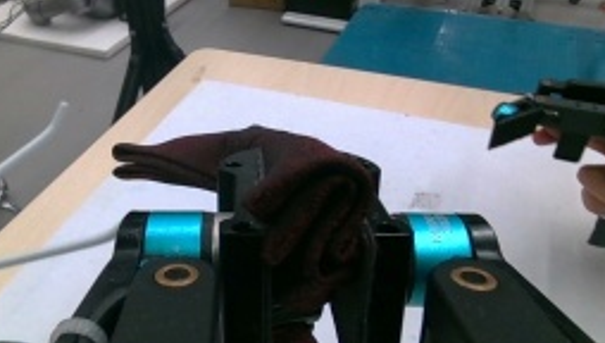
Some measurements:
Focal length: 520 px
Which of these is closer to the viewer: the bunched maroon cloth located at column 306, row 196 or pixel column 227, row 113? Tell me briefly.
Closer: the bunched maroon cloth located at column 306, row 196
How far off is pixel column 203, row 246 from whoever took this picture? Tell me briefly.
8.3 centimeters, roughly.
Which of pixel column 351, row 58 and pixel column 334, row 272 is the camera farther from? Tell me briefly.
Pixel column 351, row 58, by depth.
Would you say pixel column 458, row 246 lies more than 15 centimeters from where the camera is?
no
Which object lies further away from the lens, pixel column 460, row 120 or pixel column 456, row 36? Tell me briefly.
It would be pixel column 456, row 36.
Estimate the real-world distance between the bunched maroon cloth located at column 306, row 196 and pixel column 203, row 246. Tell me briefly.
Close to 2.0 centimeters.
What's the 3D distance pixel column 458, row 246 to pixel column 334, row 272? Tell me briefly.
Looks like 2.1 centimeters.
